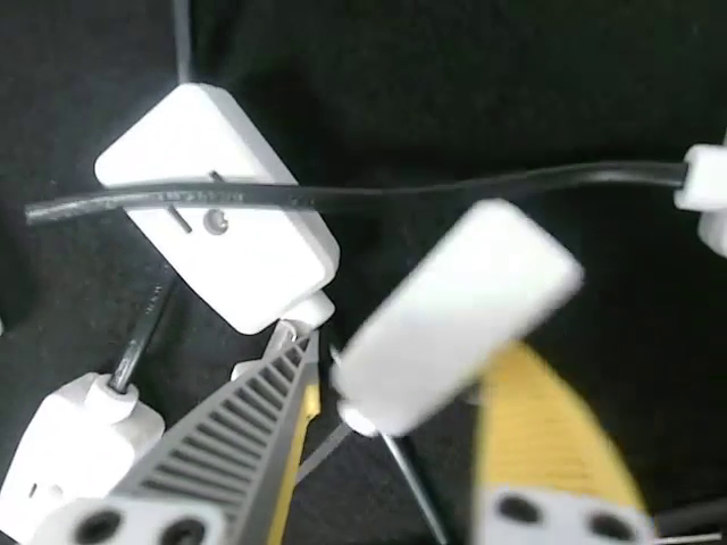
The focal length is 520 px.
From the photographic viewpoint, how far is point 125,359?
0.421 feet

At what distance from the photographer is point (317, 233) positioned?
109 millimetres

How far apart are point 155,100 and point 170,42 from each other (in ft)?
0.045

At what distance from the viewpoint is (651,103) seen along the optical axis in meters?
0.104

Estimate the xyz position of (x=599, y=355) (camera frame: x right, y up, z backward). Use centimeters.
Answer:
(5.6, -2.0, -11.8)

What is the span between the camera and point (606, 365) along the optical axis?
0.386 ft

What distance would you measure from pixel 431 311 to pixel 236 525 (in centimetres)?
4.8

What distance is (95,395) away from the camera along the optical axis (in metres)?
0.125

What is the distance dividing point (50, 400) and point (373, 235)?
0.089 meters

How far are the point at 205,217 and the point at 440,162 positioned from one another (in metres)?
0.052

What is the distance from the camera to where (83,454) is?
0.419 feet

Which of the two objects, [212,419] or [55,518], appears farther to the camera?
[212,419]

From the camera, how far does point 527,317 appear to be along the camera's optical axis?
3.67 inches

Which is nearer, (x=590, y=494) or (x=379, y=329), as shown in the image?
(x=590, y=494)

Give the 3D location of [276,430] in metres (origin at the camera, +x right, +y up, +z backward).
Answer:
(-0.013, -0.029, -0.093)

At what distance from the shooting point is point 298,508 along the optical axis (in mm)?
143

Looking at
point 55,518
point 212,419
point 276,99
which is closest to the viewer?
point 55,518

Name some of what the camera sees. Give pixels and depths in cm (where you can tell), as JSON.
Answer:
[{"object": "white socket block", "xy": [251, 260], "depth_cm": 10.6}, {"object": "black cord", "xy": [454, 187]}]
